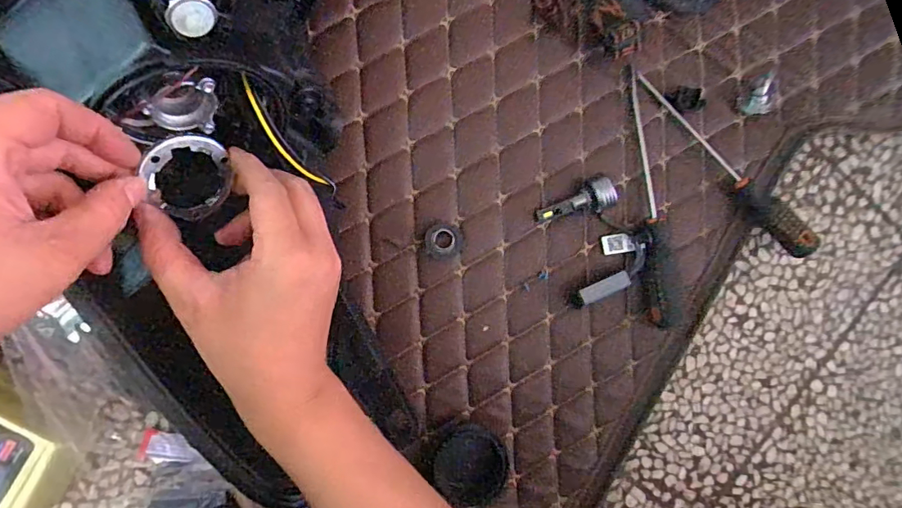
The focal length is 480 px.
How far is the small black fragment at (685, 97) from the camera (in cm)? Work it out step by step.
Edge pixels: (663, 96), (703, 92)
Physical size ≈ 3.9 cm
Size in pixels = √((703 - 663)² + (96 - 92)²) = 40 px
Distance = focal length · physical size / size in pixels = 480 · 3.9 / 40 = 46.8 cm
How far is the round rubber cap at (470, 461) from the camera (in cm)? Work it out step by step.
Edge pixels: (470, 423), (470, 507)
Physical size ≈ 8.1 cm
Size in pixels = 507 - 423 = 84 px
Distance = focal length · physical size / size in pixels = 480 · 8.1 / 84 = 46.3 cm
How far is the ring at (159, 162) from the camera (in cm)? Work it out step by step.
Edge pixels: (137, 174), (233, 174)
Physical size ≈ 5.5 cm
Size in pixels = 233 - 137 = 96 px
Distance = focal length · physical size / size in pixels = 480 · 5.5 / 96 = 27.5 cm
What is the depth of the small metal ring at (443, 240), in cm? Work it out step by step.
Edge pixels: (423, 240), (462, 240)
Physical size ≈ 3.7 cm
Size in pixels = 462 - 423 = 39 px
Distance = focal length · physical size / size in pixels = 480 · 3.7 / 39 = 45.5 cm
